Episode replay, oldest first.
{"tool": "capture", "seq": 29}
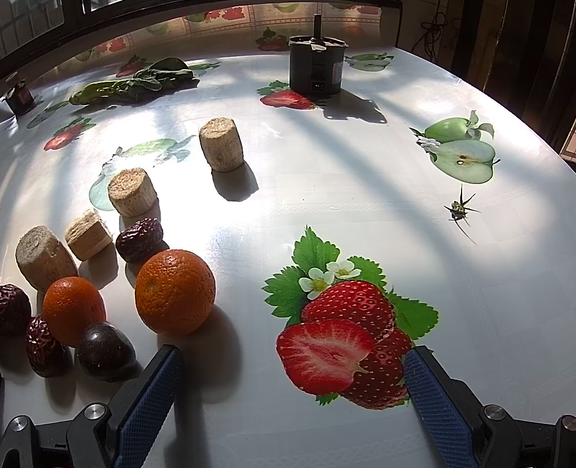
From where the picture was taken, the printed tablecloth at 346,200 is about 7.0 inches away.
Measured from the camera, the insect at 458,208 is 6.8 inches away.
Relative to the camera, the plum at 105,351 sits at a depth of 3.6 inches.
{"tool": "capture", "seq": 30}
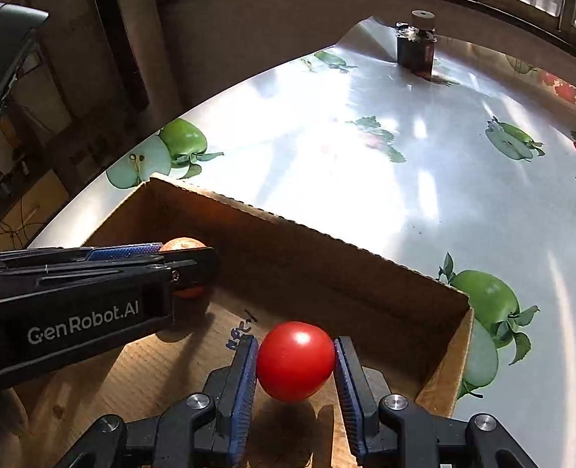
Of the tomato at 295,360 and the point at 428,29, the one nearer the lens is the tomato at 295,360.
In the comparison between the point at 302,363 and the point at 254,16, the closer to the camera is the point at 302,363.
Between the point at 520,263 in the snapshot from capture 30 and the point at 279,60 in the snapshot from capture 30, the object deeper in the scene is the point at 279,60 in the snapshot from capture 30.
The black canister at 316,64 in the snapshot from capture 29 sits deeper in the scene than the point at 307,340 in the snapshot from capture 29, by 6.0 inches.
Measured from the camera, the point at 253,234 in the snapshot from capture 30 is 6.4 inches away.
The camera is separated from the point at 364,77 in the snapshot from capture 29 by 13.6 inches.
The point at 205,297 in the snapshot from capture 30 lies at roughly 6.3 inches from the camera.
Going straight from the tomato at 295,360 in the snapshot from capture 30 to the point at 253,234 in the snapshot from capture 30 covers 3.1 inches.
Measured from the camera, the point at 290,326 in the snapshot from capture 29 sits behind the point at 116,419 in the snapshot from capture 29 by 2.4 inches.
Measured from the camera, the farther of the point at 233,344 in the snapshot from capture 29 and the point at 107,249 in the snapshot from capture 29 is the point at 107,249 in the snapshot from capture 29.
